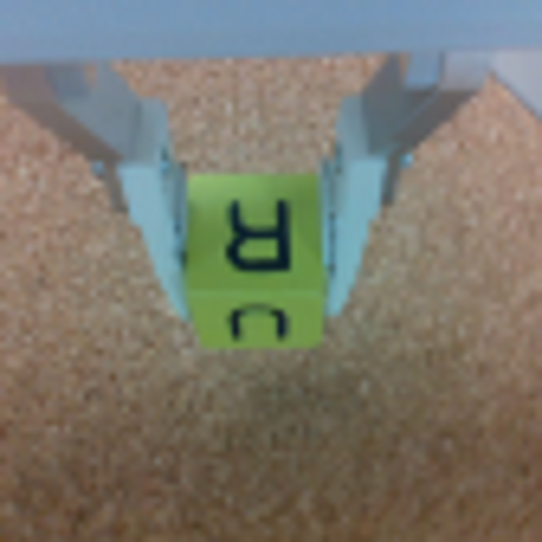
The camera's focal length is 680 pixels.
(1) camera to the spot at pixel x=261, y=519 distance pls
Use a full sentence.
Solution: In this image, the depth of the spot at pixel x=261, y=519 is roughly 0.235m.
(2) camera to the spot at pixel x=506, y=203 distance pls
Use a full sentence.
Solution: In this image, the depth of the spot at pixel x=506, y=203 is roughly 0.300m.
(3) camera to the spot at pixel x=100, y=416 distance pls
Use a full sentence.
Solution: In this image, the depth of the spot at pixel x=100, y=416 is roughly 0.245m.
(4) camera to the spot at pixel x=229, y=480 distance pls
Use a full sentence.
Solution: In this image, the depth of the spot at pixel x=229, y=480 is roughly 0.240m.
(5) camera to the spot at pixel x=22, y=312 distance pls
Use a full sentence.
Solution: In this image, the depth of the spot at pixel x=22, y=312 is roughly 0.259m.
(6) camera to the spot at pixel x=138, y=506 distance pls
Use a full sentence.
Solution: In this image, the depth of the spot at pixel x=138, y=506 is roughly 0.234m.
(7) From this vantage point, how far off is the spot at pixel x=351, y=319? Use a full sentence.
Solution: The camera sees the spot at pixel x=351, y=319 at a depth of 0.269m.
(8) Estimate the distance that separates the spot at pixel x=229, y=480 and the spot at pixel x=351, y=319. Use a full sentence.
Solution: The 3D distance between the spot at pixel x=229, y=480 and the spot at pixel x=351, y=319 comes to 0.077m.
